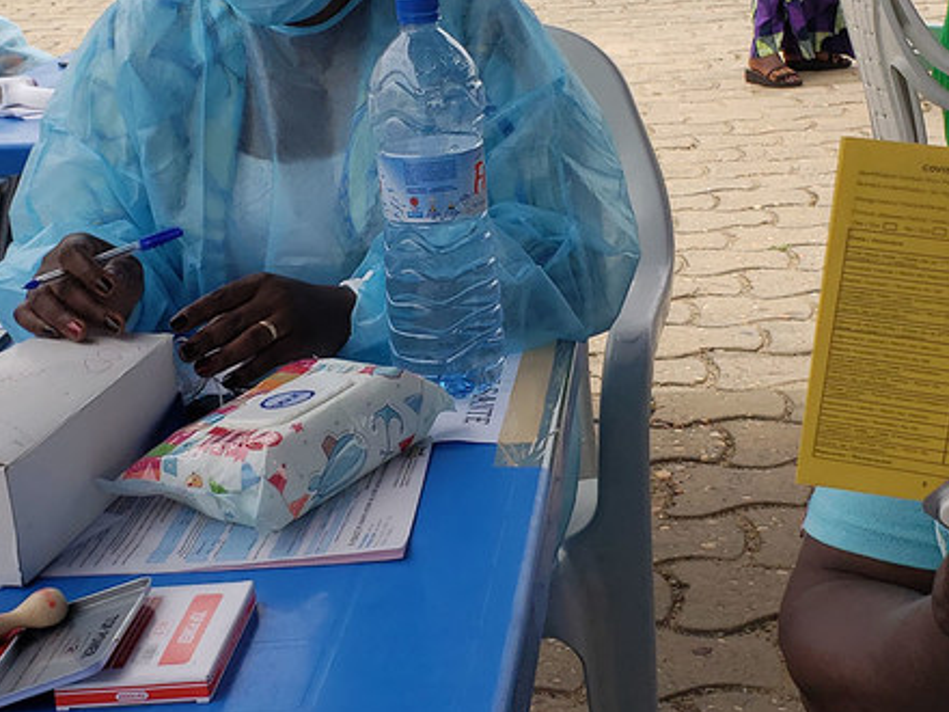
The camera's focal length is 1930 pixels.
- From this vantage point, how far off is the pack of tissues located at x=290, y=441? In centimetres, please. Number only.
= 107.2
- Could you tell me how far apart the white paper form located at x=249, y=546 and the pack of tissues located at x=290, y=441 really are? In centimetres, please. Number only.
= 6.2
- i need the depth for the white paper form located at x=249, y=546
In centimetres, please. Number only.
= 106.0
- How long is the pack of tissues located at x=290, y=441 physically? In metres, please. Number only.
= 0.193
